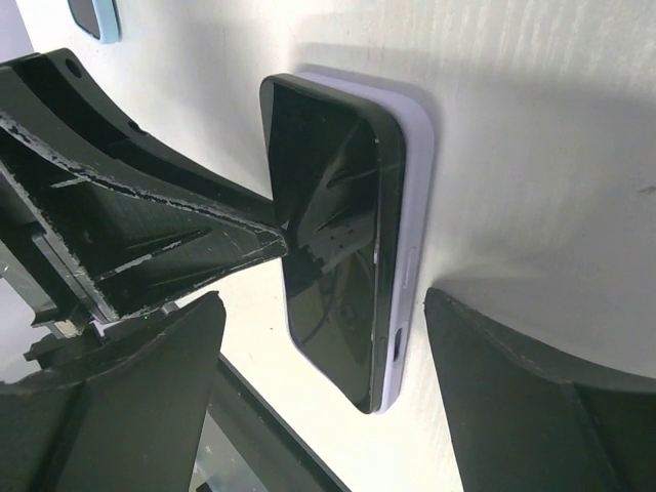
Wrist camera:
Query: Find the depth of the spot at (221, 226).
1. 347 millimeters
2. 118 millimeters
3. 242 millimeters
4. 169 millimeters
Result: 4.
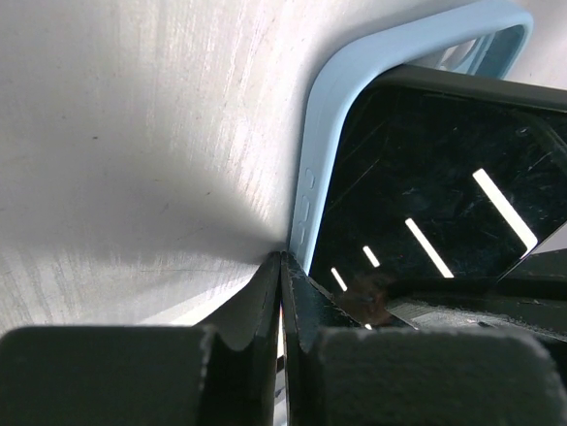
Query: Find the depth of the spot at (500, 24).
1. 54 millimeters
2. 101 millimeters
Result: 2.
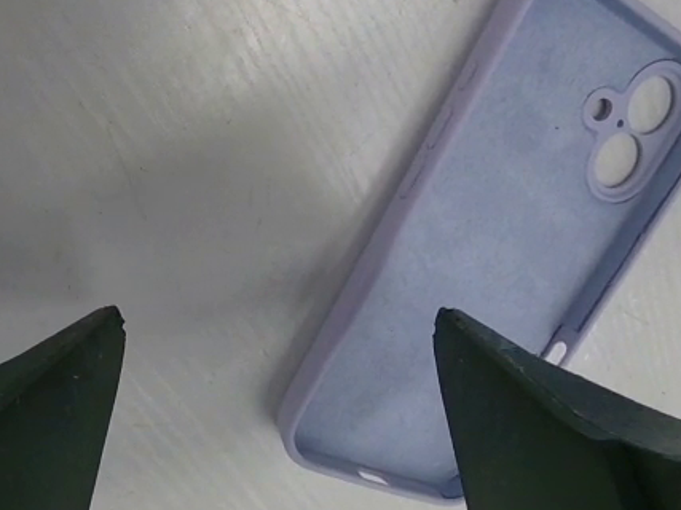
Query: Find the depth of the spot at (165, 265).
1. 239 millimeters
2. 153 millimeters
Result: 2.
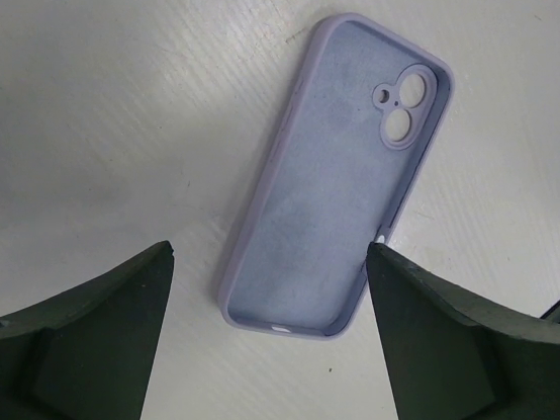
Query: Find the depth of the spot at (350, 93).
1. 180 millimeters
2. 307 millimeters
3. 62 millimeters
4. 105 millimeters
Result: 1.
